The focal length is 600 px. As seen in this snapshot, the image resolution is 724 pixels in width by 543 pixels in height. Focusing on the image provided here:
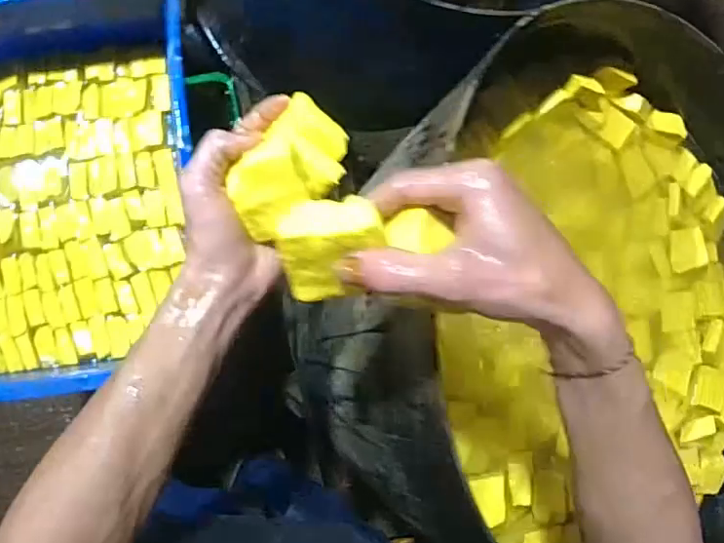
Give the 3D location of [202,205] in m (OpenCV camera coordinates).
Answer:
(-0.097, -0.039, 0.356)

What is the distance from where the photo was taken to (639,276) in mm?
637

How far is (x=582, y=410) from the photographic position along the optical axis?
0.309 meters

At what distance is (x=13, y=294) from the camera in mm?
701

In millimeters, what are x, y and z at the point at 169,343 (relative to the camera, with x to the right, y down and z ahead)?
(-115, 46, 349)

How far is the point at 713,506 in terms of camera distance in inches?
25.31

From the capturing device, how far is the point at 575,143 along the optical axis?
2.032 ft

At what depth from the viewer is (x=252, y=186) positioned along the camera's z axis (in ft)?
1.167

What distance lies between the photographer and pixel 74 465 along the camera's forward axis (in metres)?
0.301

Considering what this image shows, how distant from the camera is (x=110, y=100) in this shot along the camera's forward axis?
760 millimetres

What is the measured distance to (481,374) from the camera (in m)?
0.547
